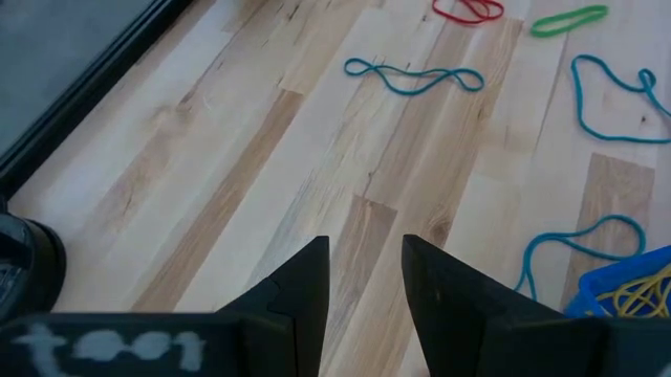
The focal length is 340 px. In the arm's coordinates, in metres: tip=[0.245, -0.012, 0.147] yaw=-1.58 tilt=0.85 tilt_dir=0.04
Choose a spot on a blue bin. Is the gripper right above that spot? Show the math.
Blue bin: at (602, 281)
Spot straight below the gripper: (366, 321)
Error right in the image ≈ 0.140 m
Error up in the image ≈ 0.013 m
Image right, in the arm's axes = (cos(yaw), sin(yaw)) = (cos(-1.58), sin(-1.58)) = (-0.009, -1.000)
Image up, in the arm's axes = (-sin(yaw), cos(yaw)) = (1.000, -0.009)
Move = error right * image right + error up * image up = 0.140 * (-0.009, -1.000) + 0.013 * (1.000, -0.009) = (0.012, -0.140) m
Goal = tip + move = (0.245, -0.012) + (0.012, -0.140) = (0.257, -0.152) m
Distance to move = sqrt(0.012^2 + (-0.140)^2) = 0.141 m
Lined up (within 0.02 m)? 0.141 >= 0.02, so no
